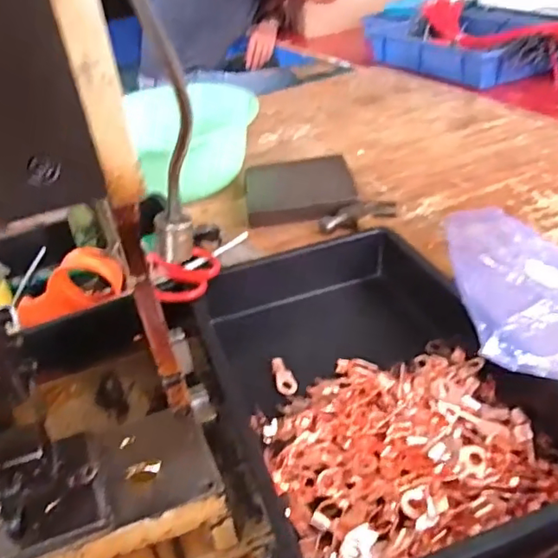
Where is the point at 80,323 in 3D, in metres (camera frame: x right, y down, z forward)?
(-0.201, 0.045, 0.552)

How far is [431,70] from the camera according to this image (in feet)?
4.255

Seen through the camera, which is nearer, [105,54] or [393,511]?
[105,54]

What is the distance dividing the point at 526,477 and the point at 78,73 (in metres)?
0.385

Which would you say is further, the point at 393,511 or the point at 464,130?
the point at 464,130

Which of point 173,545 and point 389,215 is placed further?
point 389,215

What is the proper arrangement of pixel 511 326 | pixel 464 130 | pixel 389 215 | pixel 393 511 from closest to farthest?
pixel 393 511, pixel 511 326, pixel 389 215, pixel 464 130

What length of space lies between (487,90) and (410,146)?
339 mm

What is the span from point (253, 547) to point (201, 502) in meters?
0.073

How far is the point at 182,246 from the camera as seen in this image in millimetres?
371

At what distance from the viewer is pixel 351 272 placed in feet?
2.231

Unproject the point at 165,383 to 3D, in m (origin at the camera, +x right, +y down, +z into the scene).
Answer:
(-0.087, 0.080, 0.415)

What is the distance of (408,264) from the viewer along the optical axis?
0.608 m

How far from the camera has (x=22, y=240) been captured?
2.258ft

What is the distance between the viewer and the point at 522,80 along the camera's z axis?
1202mm

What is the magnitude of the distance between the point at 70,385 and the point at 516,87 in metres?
1.088

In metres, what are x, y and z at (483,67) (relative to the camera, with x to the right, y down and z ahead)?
(0.431, -0.447, 1.205)

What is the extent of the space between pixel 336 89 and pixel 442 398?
3.235 ft

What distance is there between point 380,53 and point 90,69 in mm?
1408

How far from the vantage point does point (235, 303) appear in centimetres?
61.2

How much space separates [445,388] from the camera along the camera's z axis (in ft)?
1.528

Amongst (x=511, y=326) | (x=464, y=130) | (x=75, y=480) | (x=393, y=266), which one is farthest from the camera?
(x=464, y=130)

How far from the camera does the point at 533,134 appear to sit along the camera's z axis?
965 millimetres
